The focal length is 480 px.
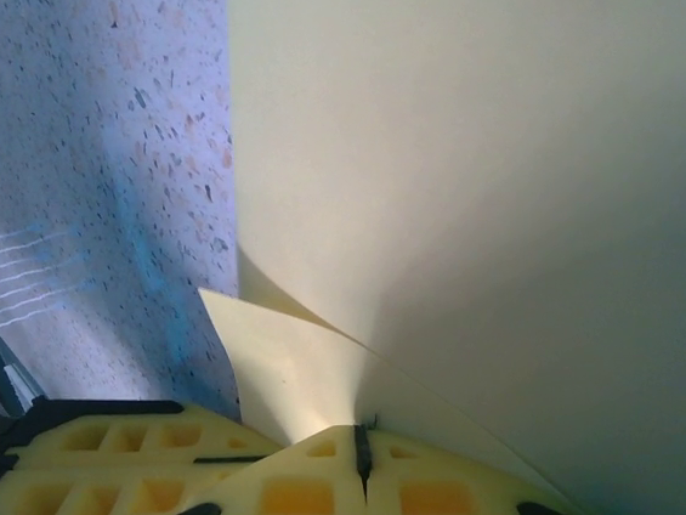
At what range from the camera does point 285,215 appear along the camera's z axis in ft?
0.284

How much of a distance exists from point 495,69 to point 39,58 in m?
0.152

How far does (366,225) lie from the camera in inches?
2.86

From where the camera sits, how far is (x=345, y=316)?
0.274ft

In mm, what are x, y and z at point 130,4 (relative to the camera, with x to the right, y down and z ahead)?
(-43, -52, 100)

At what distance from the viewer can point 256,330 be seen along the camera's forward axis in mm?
108

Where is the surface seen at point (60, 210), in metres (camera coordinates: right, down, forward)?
(-0.112, -0.018, 0.192)

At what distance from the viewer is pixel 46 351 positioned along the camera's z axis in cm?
34.8

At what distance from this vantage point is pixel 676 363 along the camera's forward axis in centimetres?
4.7

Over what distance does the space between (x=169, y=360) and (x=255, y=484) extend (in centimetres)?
10.3

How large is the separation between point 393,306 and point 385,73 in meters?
0.034

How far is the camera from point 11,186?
0.787 ft

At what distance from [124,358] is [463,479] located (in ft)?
0.568

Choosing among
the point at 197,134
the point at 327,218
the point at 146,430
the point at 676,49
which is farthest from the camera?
the point at 146,430

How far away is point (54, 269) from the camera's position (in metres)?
0.238

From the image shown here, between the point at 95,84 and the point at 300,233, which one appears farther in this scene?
the point at 95,84

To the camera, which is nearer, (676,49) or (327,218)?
(676,49)

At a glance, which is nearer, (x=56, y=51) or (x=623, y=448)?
(x=623, y=448)

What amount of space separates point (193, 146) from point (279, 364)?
0.050 metres

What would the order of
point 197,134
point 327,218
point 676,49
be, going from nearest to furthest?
point 676,49
point 327,218
point 197,134

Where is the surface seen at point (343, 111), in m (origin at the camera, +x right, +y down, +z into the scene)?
(0.000, -0.021, 0.068)

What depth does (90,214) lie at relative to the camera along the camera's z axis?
16.6 cm

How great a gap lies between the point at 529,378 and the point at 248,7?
0.069 m
